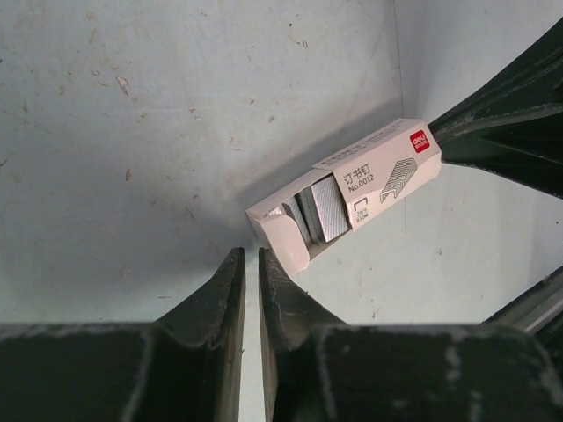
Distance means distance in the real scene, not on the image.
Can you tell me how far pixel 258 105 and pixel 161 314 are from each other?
0.286ft

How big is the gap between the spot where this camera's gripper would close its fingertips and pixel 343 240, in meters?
0.055

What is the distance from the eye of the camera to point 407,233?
210 millimetres

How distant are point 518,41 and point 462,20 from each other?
5.8cm

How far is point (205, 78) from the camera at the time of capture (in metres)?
0.132

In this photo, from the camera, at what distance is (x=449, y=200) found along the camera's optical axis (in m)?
0.226

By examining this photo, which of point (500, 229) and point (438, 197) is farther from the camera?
point (500, 229)

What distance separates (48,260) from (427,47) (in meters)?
0.193

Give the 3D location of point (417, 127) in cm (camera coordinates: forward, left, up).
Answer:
(16.7, -5.8, 3.6)

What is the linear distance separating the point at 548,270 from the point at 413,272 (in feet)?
0.566

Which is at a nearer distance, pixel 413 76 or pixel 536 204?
pixel 413 76

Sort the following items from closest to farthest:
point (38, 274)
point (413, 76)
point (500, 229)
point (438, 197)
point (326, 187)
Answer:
point (38, 274) < point (326, 187) < point (413, 76) < point (438, 197) < point (500, 229)

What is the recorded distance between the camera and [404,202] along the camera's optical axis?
0.669 feet

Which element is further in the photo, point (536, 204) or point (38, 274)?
point (536, 204)

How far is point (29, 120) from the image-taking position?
4.12 inches

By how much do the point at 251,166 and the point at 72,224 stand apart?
0.221 ft

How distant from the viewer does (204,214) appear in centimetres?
14.1

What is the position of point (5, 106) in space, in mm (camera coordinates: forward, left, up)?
(101, 78, 30)

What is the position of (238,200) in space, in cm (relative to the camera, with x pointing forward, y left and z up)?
(14.8, 1.7, 0.4)

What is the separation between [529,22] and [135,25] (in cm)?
23.7

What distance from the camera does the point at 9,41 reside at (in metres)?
0.099

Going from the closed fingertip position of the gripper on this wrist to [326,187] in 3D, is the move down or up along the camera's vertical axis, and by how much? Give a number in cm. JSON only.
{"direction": "up", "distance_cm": 2.8}

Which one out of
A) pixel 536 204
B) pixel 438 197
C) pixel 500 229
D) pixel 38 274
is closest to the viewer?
pixel 38 274

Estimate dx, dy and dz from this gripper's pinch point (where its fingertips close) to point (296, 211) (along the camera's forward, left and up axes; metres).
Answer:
(0.002, -0.018, 0.018)

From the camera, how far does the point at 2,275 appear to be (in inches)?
4.22

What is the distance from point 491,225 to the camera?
257 millimetres

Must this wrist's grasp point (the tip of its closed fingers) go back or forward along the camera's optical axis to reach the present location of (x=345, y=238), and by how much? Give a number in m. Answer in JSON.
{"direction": "forward", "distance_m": 0.036}
